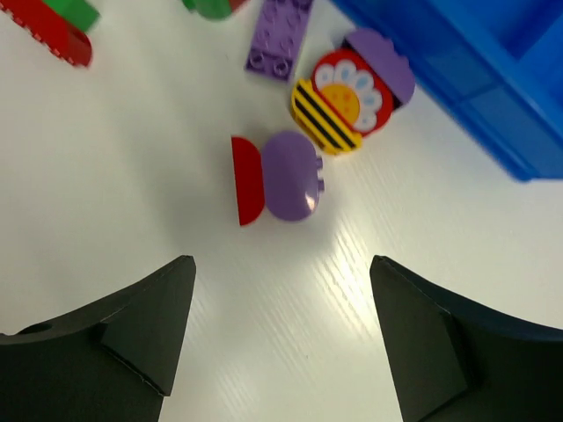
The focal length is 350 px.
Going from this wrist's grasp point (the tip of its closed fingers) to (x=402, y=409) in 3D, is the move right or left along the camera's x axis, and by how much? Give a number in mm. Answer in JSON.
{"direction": "right", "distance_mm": 41}

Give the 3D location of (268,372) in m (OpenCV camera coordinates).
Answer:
(-0.016, 0.129, 0.283)

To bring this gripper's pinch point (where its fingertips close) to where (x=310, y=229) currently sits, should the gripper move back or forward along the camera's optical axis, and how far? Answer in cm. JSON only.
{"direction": "forward", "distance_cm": 12.4}

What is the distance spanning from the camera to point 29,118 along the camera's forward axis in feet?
0.866

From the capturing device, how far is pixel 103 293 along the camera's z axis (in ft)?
0.905

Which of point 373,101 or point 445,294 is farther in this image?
point 373,101

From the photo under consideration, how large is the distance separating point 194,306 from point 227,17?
0.738 ft

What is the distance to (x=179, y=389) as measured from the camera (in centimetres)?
28.3

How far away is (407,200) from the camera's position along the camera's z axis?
272 mm

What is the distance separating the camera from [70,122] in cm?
26.4

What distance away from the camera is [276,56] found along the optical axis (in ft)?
0.742

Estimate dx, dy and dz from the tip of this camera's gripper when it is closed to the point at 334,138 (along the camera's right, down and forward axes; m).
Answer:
(0.035, -0.074, 0.089)

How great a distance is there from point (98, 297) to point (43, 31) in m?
0.196

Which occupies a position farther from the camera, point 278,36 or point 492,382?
point 278,36

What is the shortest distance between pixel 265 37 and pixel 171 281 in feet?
0.578

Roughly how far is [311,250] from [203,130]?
12.5cm

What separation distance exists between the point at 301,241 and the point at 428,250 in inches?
4.03

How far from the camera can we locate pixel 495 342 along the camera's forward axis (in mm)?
62

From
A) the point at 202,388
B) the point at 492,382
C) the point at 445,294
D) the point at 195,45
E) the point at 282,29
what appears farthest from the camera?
the point at 202,388

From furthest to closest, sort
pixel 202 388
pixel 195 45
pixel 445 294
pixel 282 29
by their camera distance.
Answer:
pixel 202 388 > pixel 195 45 > pixel 282 29 > pixel 445 294

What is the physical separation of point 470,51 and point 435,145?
88 millimetres

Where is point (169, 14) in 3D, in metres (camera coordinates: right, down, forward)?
(-0.089, -0.151, 0.258)

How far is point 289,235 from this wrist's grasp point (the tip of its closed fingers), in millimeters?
125

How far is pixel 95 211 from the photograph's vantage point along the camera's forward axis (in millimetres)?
270

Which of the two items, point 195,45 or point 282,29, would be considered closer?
point 282,29

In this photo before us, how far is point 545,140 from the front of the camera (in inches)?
8.22

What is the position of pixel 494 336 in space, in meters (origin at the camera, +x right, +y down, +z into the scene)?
(0.039, 0.023, 0.064)
